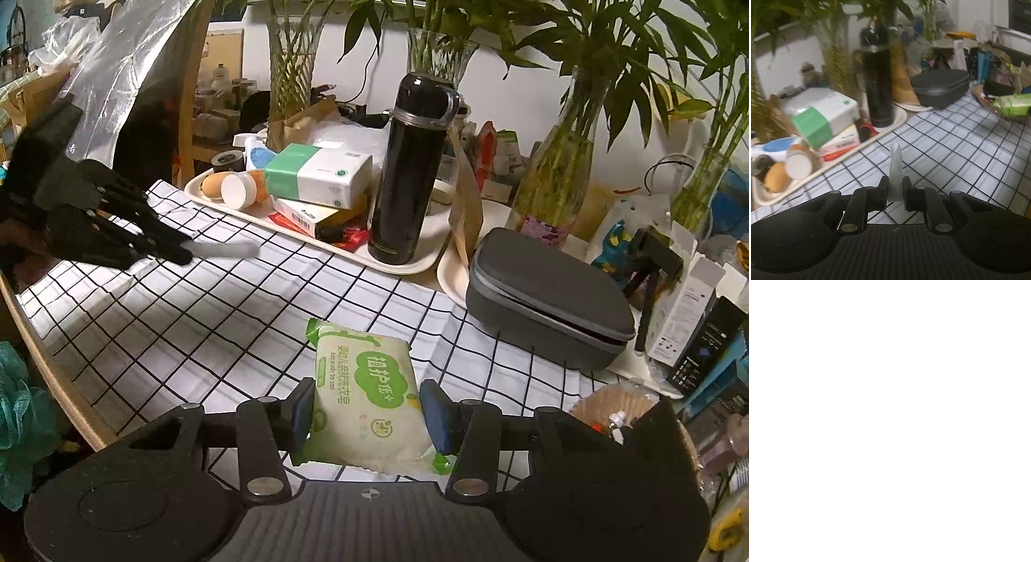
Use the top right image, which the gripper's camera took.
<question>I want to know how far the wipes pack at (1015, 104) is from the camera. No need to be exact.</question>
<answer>About 18 cm</answer>
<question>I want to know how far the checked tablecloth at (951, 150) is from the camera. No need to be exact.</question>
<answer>About 32 cm</answer>
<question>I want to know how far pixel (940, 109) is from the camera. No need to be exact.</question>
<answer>About 45 cm</answer>
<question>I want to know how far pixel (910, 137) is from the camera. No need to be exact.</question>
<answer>About 36 cm</answer>
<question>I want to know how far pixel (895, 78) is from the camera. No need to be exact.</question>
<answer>About 40 cm</answer>
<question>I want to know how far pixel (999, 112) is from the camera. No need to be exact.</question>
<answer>About 40 cm</answer>
